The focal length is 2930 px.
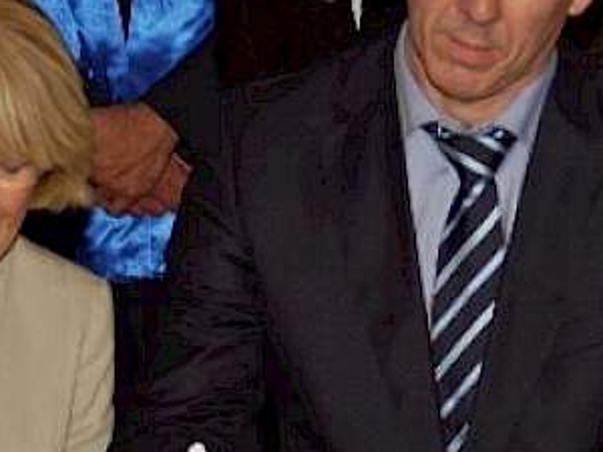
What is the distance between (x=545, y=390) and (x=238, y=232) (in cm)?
40

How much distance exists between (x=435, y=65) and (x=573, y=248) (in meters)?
0.26

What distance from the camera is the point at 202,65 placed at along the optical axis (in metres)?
4.44

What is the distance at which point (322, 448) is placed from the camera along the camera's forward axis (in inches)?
125

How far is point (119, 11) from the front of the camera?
4511 mm

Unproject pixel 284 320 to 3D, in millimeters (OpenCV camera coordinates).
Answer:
(-19, 103, 3201)

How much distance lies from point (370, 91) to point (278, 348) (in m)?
0.31

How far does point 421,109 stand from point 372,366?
0.32 meters

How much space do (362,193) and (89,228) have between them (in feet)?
4.44

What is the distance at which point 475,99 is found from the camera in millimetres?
3262

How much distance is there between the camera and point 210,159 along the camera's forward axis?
131 inches

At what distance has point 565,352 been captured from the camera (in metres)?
3.14

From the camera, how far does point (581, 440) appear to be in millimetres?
3135

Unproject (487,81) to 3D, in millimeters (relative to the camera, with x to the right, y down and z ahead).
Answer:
(204, -159, 3223)

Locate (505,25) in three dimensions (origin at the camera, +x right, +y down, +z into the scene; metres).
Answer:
(0.22, -0.22, 3.19)

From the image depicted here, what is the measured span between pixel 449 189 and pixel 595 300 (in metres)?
0.21

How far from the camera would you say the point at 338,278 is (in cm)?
318

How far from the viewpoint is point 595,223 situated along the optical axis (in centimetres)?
318
